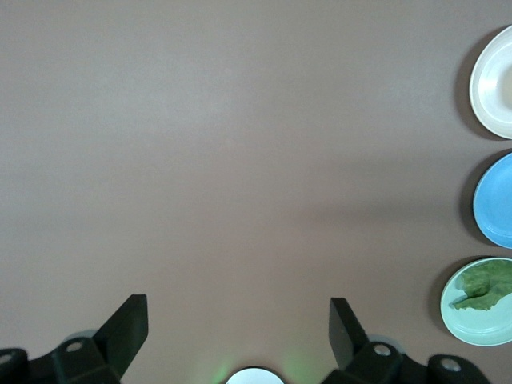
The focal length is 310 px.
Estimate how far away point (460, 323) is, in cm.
64.5
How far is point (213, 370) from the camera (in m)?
0.71
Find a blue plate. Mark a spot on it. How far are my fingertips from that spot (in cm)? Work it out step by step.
Where the fingertips would meet: pixel (239, 312), depth ≈ 16.4 cm
Blue plate: pixel (493, 194), depth ≈ 58.4 cm
Forward = object depth - fingertip depth = 58.4 - 16.4 = 42.0 cm
Right of the fingertips ≈ 45.7 cm
Down from the fingertips ≈ -6.5 cm
Total distance = √(forward² + right² + down²) = √(42.0² + 45.7² + (-6.5)²) = 62.4 cm
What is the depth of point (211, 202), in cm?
62.3
